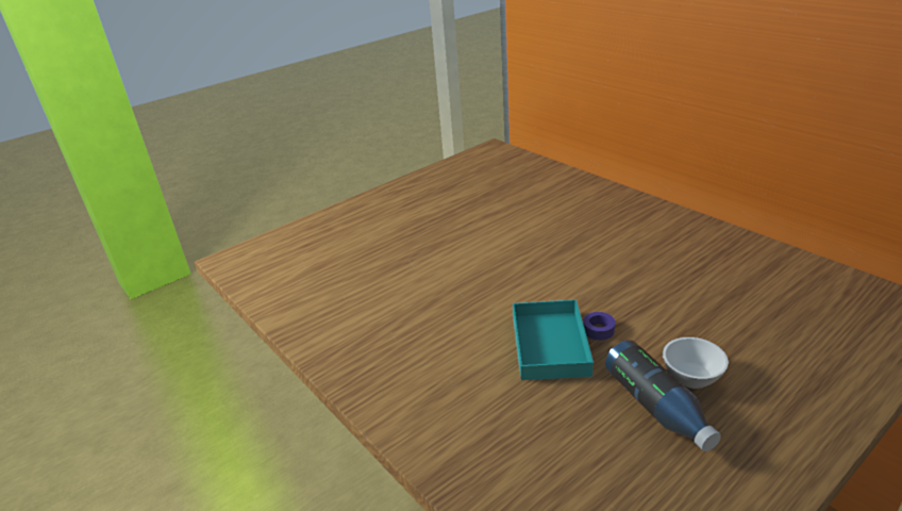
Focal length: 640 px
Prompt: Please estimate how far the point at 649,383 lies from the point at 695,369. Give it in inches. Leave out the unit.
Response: 4.9

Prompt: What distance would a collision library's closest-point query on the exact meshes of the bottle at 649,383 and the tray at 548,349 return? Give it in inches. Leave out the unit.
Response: 0.7

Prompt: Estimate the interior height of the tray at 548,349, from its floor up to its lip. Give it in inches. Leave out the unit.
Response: 1.0

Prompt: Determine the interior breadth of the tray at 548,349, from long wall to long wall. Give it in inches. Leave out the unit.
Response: 4.1

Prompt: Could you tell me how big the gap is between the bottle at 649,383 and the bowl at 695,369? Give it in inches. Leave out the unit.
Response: 0.4

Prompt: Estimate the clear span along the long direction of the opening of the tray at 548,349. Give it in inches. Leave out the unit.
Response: 6.0

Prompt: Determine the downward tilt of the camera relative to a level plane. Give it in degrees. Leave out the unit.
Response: 32

